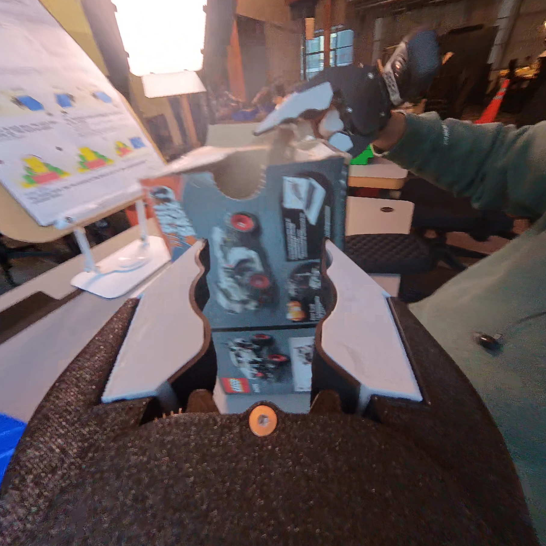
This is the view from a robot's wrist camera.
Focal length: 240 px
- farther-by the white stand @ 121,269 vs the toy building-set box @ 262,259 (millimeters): 389
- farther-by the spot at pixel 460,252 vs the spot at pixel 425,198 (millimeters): 227
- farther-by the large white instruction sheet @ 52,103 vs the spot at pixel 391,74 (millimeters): 159
